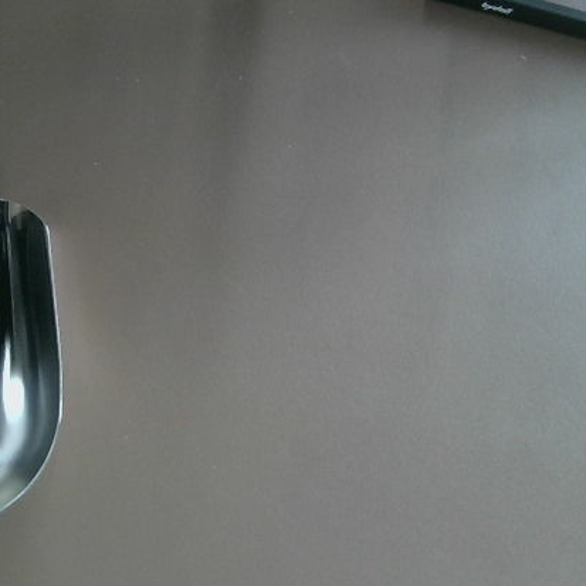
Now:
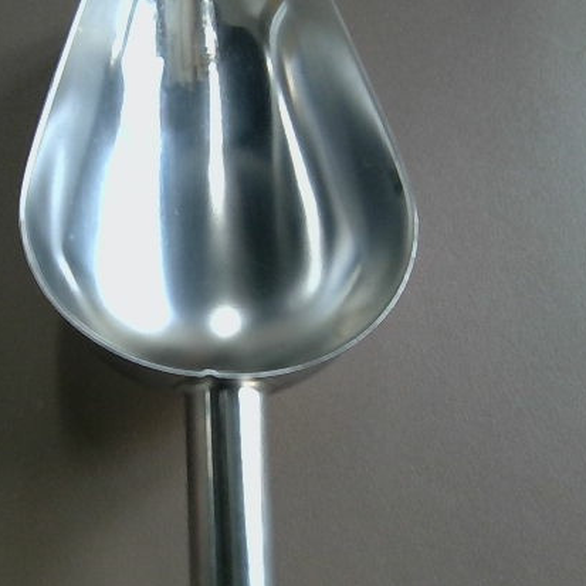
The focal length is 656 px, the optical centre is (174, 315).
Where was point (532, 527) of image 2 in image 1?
[119, 576]
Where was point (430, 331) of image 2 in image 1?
[97, 460]
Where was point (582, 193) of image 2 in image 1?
[212, 395]
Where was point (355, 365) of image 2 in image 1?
[47, 472]
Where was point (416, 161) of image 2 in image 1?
[120, 353]
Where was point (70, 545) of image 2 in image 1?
out of view
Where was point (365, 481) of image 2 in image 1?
[35, 538]
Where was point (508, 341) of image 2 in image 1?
[139, 475]
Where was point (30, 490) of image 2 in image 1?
out of view
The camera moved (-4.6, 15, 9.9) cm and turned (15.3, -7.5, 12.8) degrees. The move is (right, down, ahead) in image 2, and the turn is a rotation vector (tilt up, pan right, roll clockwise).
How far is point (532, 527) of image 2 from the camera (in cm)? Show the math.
Match in image 1: (119, 576)
Lens distortion: small
Corrected for the turn = (119, 576) rotated by (-15.3, 7.5, -12.8) degrees = (294, 806)
Shift in y = 806 - 527 = 279 px
Pixels from centre = 806 - 315 = 491 px
Depth = (focal length * move down - pixels from centre * move ahead) / shift = (656 * 15 - 491 * 9.9) / 279 = (9840 - 4860.9) / 279 = 4979.1 / 279 = 17.8 cm
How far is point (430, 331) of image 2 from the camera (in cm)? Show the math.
Match in image 1: (97, 460)
Lens distortion: small
Corrected for the turn = (97, 460) rotated by (-15.3, 7.5, -12.8) degrees = (238, 664)
Shift in y = 664 - 331 = 333 px
Pixels from centre = 664 - 315 = 349 px
Depth = (focal length * move down - pixels from centre * move ahead) / shift = (656 * 15 - 349 * 9.9) / 333 = (9840 - 3455.1) / 333 = 6384.9 / 333 = 19.2 cm
